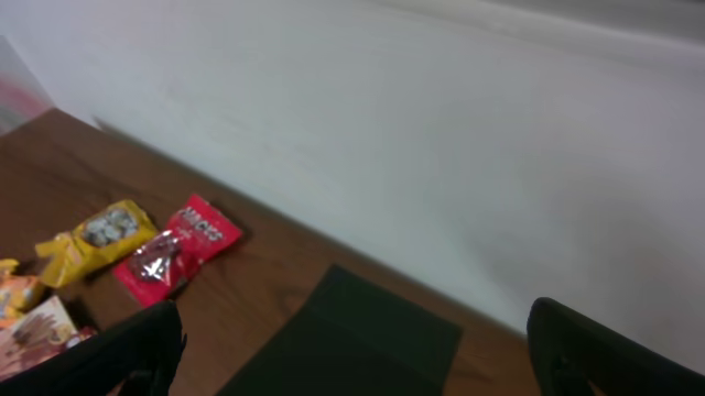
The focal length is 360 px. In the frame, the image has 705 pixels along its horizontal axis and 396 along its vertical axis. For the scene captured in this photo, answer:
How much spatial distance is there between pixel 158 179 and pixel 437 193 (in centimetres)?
51.8

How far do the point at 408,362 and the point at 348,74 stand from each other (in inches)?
13.76

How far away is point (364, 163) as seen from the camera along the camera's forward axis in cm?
43.9

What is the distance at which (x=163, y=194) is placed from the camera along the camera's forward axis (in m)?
0.632

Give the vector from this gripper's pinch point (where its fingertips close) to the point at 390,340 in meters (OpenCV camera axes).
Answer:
(0.054, 0.152, 0.366)

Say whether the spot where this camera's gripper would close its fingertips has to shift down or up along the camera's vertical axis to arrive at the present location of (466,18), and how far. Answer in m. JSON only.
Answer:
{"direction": "up", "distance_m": 0.174}

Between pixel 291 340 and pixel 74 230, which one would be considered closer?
pixel 291 340

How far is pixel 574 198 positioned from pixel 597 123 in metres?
0.076

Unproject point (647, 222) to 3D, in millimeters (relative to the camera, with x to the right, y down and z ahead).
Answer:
(253, 23, 300)

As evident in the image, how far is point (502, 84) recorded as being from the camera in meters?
0.294

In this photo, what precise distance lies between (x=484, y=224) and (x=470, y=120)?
129 mm

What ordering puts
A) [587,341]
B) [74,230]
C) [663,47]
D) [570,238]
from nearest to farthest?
[587,341], [663,47], [570,238], [74,230]

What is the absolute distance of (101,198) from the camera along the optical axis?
628mm

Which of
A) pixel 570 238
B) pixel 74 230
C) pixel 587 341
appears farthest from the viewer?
pixel 74 230

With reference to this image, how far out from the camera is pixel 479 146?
341 mm

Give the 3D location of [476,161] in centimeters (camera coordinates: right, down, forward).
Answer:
(12.6, -3.5, 35.2)

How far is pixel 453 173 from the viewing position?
1.236ft

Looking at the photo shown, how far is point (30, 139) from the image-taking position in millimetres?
739

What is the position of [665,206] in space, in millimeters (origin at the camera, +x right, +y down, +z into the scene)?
(254, 8, 284)

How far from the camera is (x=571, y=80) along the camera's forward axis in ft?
0.872

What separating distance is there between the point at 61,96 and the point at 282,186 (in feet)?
2.219

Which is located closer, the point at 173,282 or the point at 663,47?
the point at 663,47

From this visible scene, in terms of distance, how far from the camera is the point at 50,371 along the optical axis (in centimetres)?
6.1

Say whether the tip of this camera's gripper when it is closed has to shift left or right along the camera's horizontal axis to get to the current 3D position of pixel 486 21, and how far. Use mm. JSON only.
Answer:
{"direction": "right", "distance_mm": 105}

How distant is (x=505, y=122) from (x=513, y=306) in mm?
254

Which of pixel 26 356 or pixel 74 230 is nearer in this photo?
pixel 26 356

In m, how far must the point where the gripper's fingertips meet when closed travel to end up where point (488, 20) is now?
0.267
